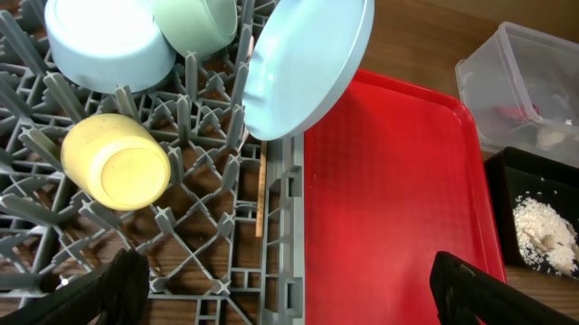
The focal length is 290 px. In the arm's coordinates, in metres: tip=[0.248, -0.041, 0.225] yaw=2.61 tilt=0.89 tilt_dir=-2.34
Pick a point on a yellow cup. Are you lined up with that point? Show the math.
Yellow cup: at (115, 161)
Spot straight below the gripper: (226, 279)
Error right in the picture ≈ -0.092 m
Error up in the picture ≈ 0.074 m
Picture right, in the arm's axes = (cos(yaw), sin(yaw)) = (cos(2.61), sin(2.61)) = (-0.862, 0.507)
Picture up, in the arm's axes = (-sin(yaw), cos(yaw)) = (-0.507, -0.862)
Move = error right × picture right + error up × picture up = -0.092 × (-0.862, 0.507) + 0.074 × (-0.507, -0.862) = (0.042, -0.110) m
Goal = tip + move = (0.248, -0.041) + (0.042, -0.110) = (0.290, -0.151) m
Distance to move = √(0.042² + (-0.110)²) = 0.118 m
Lined up (within 0.02 m)? 0.118 ≥ 0.02, so no
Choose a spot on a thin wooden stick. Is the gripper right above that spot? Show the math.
Thin wooden stick: at (258, 222)
Spot straight below the gripper: (226, 279)
Error right in the picture ≈ 0.029 m
Error up in the picture ≈ 0.058 m
Picture right, in the arm's axes = (cos(yaw), sin(yaw)) = (cos(2.61), sin(2.61)) = (-0.862, 0.507)
Picture up, in the arm's axes = (-sin(yaw), cos(yaw)) = (-0.507, -0.862)
Move = error right × picture right + error up × picture up = 0.029 × (-0.862, 0.507) + 0.058 × (-0.507, -0.862) = (-0.054, -0.035) m
Goal = tip + move = (0.248, -0.041) + (-0.054, -0.035) = (0.194, -0.076) m
Distance to move = √((-0.054)² + (-0.035)²) = 0.064 m
Lined up (within 0.02 m)? 0.064 ≥ 0.02, so no
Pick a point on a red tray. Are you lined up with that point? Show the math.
Red tray: at (399, 206)
Spot straight below the gripper: (226, 279)
Error right in the picture ≈ 0.226 m
Error up in the picture ≈ 0.096 m
Picture right, in the arm's axes = (cos(yaw), sin(yaw)) = (cos(2.61), sin(2.61)) = (-0.862, 0.507)
Picture up, in the arm's axes = (-sin(yaw), cos(yaw)) = (-0.507, -0.862)
Move = error right × picture right + error up × picture up = 0.226 × (-0.862, 0.507) + 0.096 × (-0.507, -0.862) = (-0.243, 0.032) m
Goal = tip + move = (0.248, -0.041) + (-0.243, 0.032) = (0.005, -0.009) m
Distance to move = √((-0.243)² + 0.032²) = 0.245 m
Lined up (within 0.02 m)? 0.245 ≥ 0.02, so no
